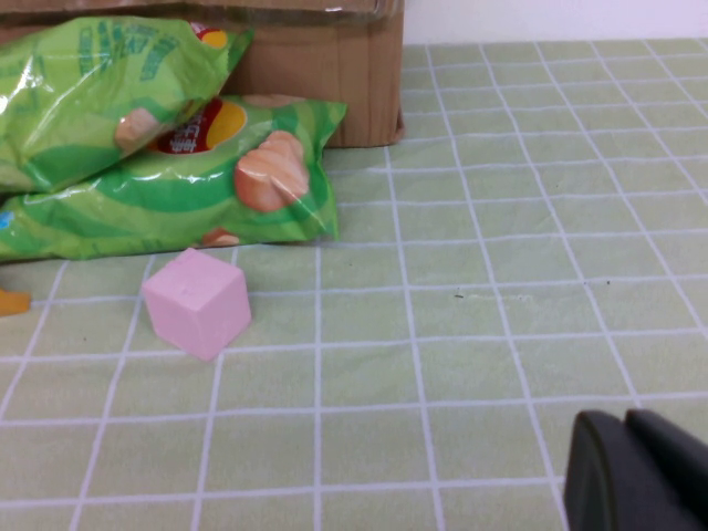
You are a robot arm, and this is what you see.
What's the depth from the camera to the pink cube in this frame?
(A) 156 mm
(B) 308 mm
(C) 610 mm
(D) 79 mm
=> (B) 308 mm
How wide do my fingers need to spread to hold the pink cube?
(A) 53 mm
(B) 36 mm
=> (A) 53 mm
